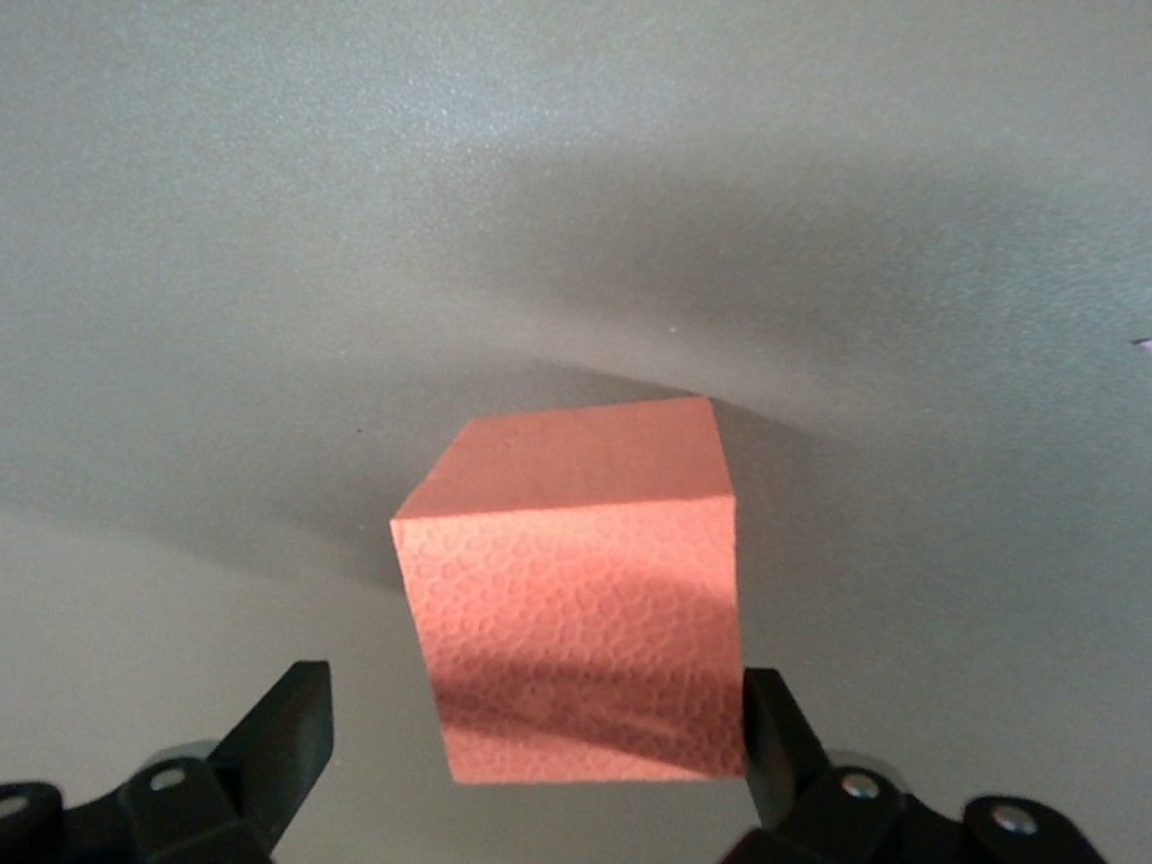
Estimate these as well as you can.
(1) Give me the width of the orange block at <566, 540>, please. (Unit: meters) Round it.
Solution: 0.06 m
